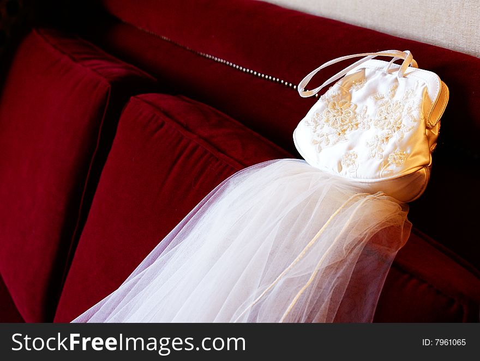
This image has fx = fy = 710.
The purse handle at x=345, y=71 is at a depth of 95.8 centimetres.
The physical width of the white wedding purse at x=375, y=124 comes out to 19.7 centimetres.
From the lens, the white wedding purse at x=375, y=124 is about 91.4 centimetres away.
